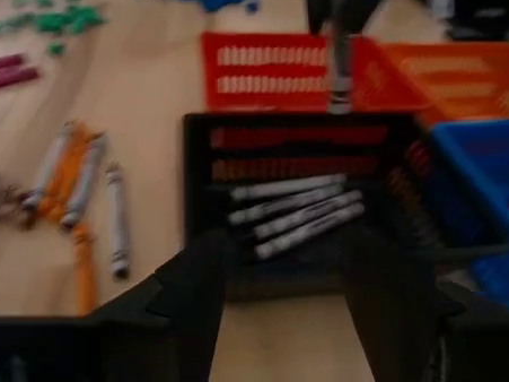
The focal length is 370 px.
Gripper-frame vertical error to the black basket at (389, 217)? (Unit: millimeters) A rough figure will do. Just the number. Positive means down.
+52
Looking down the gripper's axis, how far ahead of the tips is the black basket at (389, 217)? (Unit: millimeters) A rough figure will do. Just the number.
128
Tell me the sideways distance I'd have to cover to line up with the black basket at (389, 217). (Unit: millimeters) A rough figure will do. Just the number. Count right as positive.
+80
